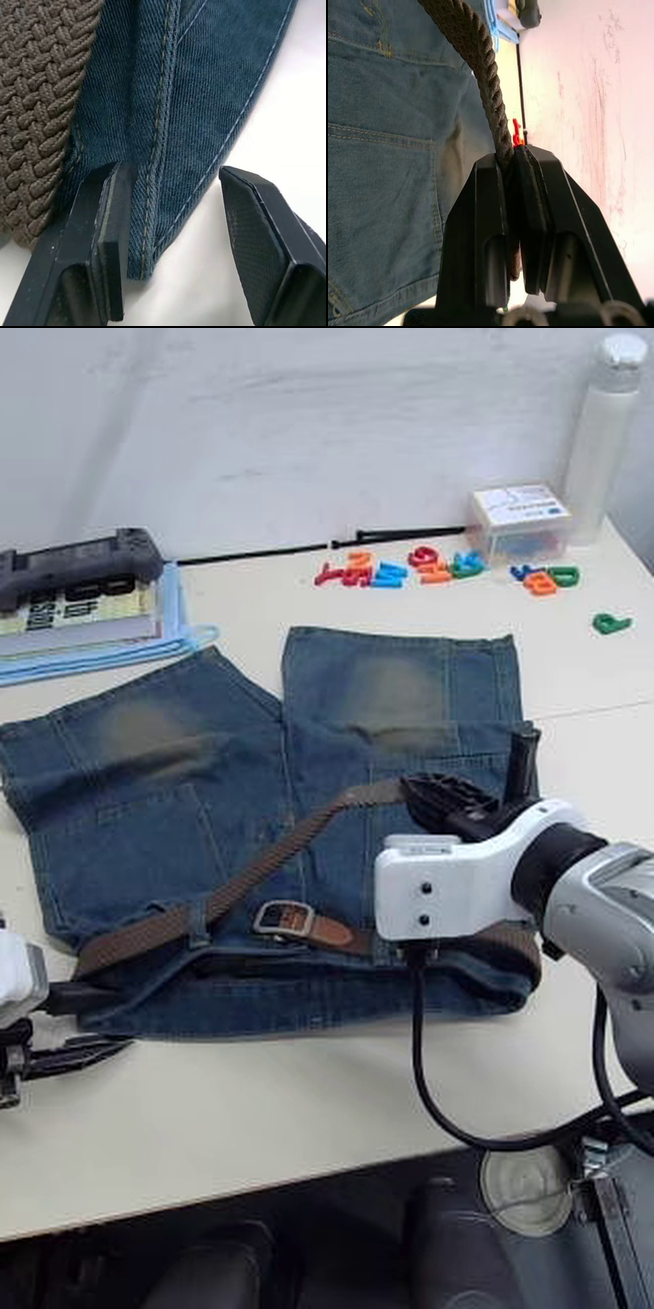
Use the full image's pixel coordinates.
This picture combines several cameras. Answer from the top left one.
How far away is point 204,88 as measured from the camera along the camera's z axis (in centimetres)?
11.0

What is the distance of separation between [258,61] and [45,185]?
102mm

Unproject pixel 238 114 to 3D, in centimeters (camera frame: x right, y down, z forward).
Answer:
(3.0, -1.9, 11.5)

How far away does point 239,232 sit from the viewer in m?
0.082

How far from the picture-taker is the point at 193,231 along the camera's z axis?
0.106 meters

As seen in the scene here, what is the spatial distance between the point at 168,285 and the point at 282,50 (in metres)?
0.123

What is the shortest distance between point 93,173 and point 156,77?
39mm

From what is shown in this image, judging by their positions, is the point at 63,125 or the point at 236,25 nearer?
the point at 63,125

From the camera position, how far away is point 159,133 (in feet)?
0.319

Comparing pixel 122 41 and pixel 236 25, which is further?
pixel 236 25

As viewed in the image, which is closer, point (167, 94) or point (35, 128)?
point (35, 128)

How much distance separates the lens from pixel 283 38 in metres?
0.137

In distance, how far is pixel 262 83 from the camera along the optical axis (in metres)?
0.122

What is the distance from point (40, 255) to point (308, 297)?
5.6 cm

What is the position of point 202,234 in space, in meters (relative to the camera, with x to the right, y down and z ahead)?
(0.014, 0.026, 0.105)

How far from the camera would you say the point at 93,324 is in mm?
63

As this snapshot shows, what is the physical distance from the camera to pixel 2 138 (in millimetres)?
69

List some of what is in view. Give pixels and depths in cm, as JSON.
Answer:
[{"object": "belt", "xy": [16, 97], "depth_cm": 7.0}, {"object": "denim hem", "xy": [205, 82], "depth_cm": 11.0}]
